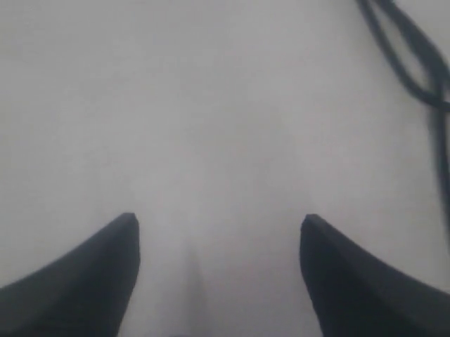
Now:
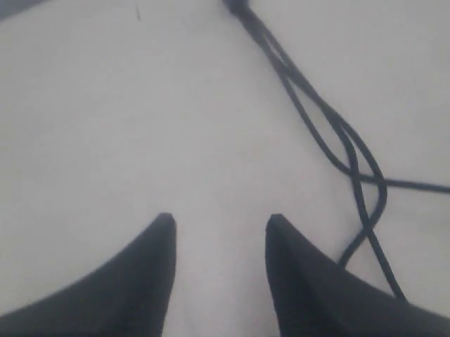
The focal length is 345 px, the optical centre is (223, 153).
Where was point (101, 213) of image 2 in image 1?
[62, 112]
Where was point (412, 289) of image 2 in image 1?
out of view
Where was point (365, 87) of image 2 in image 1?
[426, 11]
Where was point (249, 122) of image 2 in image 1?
[273, 30]
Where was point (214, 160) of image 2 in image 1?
[221, 69]
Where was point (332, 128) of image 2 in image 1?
[380, 52]
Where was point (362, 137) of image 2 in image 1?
[415, 69]
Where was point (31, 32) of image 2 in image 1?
out of view
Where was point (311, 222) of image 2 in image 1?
[336, 161]
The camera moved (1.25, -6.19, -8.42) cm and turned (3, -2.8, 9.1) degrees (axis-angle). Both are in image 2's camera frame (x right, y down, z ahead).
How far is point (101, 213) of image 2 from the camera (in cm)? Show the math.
Match in image 1: (62, 112)
Lens distortion: small
Without the rotation = (62, 112) rotated by (-3, 2.8, -9.1) degrees = (80, 155)
Disparity in y = 155 − 213 = -58 px
Pixels from centre = 155 − 153 = 2 px
Depth = (focal length × move down − pixels from centre × move ahead) / disparity = (345 × (-6.19) − 2 × (-8.42)) / (-58) = (-2135.55 − (-16.84)) / (-58) = -2118.71 / (-58) = 36.5 cm
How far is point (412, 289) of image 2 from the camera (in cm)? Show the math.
Match in image 1: out of view, so can't triangulate
Depth ≈ 30.6 cm
